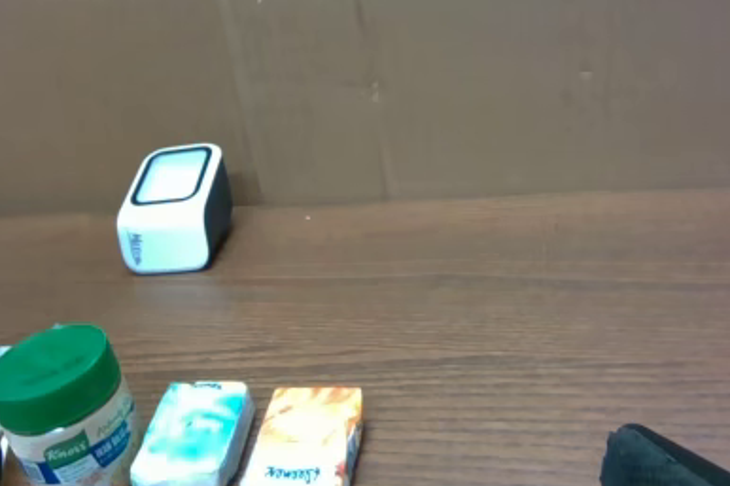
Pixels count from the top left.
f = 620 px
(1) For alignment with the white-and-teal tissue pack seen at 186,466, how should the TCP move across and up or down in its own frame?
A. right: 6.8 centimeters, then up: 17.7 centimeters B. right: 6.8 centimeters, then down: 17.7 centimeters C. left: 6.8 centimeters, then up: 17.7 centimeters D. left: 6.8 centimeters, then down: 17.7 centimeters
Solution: D.
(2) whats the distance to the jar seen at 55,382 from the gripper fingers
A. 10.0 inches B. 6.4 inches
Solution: A.
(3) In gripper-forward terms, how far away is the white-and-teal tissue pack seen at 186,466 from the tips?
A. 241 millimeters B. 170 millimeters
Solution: B.
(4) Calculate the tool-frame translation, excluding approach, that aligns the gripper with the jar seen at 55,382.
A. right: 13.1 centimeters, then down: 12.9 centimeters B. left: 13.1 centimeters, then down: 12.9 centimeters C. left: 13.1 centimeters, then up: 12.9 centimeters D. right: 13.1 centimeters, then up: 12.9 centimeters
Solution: B.
